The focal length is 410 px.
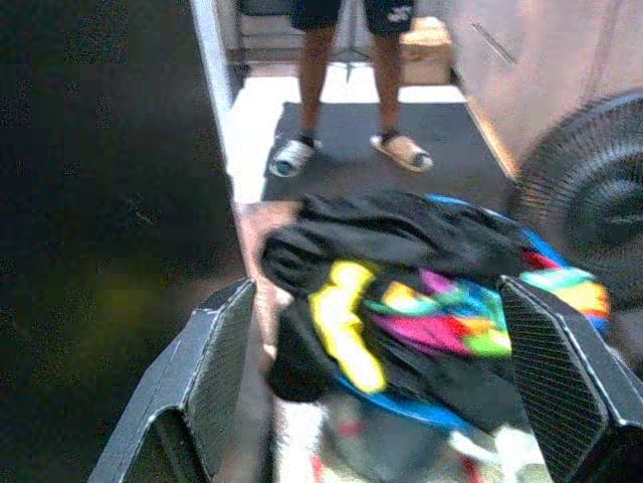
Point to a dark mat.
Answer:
[352, 136]

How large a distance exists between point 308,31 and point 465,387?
1.205 m

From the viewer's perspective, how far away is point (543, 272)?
0.463 m

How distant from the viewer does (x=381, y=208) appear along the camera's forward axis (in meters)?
0.429

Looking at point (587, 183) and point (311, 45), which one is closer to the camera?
point (587, 183)

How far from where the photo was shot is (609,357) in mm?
75

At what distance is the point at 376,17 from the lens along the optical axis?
1205mm

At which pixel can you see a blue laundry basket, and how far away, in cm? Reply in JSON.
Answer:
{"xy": [410, 408], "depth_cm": 33.3}

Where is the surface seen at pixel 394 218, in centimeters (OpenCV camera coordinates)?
(6.9, -2.6, 40.8)

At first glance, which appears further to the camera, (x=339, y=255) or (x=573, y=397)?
(x=339, y=255)

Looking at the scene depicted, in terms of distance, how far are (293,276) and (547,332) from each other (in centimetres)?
31.9

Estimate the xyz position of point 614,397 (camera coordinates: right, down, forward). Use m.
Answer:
(0.048, 0.025, 0.068)

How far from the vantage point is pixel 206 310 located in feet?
0.299

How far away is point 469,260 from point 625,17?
893 millimetres

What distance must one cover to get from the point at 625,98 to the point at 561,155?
94 millimetres

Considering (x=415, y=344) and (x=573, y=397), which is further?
(x=415, y=344)

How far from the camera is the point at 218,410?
0.275 ft

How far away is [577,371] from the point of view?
2.94 inches

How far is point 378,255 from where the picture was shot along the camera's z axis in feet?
1.238
